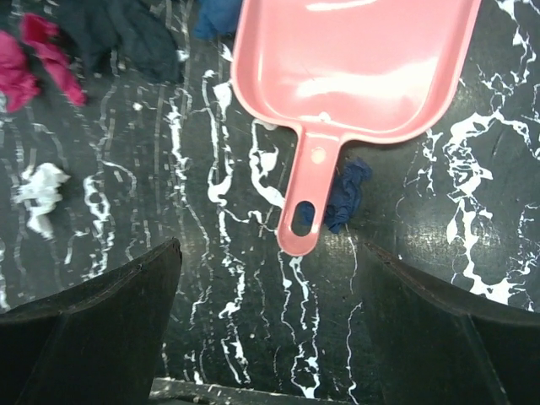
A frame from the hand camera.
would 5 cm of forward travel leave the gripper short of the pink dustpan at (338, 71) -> Yes
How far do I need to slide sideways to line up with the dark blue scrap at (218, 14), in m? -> 0.035 m left.
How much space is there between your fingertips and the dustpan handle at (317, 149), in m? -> Around 0.087 m to the dustpan handle at (317, 149).
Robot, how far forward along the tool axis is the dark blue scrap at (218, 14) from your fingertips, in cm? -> Roughly 16.5 cm.
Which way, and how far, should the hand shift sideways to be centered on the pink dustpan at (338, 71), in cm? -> I'd say 4.8 cm right.
